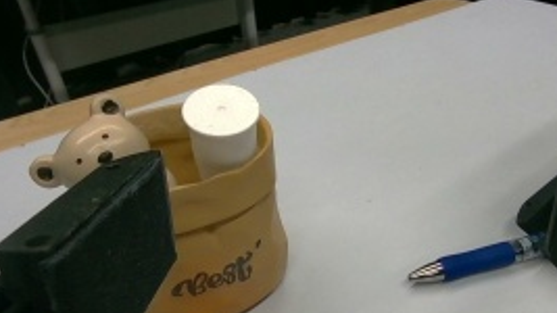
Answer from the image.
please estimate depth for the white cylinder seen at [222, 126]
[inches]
6.1 in
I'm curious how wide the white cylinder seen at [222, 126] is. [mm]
25 mm
